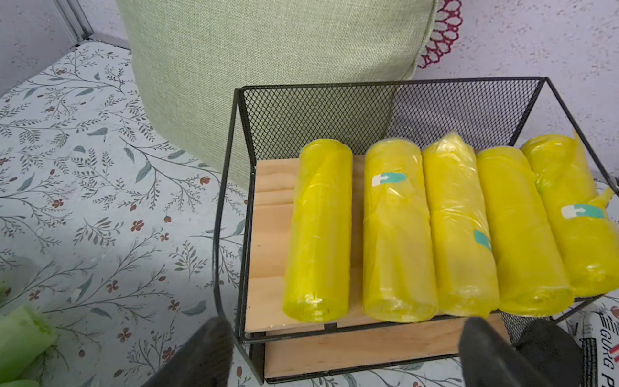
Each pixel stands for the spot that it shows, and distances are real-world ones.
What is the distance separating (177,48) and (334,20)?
0.611ft

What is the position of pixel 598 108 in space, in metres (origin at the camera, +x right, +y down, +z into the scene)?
(0.481, -0.130, 0.471)

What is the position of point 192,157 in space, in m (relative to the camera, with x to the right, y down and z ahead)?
(-0.195, -0.060, 0.566)

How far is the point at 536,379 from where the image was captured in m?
0.070

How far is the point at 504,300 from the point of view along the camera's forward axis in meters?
0.231

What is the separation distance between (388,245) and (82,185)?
50.6 centimetres

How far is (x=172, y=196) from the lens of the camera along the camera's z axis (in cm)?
52.3

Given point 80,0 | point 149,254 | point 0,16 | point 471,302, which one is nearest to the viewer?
point 471,302

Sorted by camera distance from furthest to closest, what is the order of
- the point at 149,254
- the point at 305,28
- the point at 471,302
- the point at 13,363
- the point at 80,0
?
the point at 80,0
the point at 149,254
the point at 13,363
the point at 305,28
the point at 471,302

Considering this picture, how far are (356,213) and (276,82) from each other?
159 millimetres

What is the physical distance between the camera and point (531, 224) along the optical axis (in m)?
0.236

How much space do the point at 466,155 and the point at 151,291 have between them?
1.330 feet

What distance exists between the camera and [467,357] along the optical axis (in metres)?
0.089

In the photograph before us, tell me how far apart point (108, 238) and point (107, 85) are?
0.338 metres

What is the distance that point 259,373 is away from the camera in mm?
351

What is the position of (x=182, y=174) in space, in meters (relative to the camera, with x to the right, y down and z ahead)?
(-0.202, -0.033, 0.546)

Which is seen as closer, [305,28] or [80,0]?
[305,28]

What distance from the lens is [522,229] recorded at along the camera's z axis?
9.27 inches

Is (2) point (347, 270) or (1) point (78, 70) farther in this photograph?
(1) point (78, 70)

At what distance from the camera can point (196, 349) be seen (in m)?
0.087

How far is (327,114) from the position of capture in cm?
32.4

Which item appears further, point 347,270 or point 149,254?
point 149,254
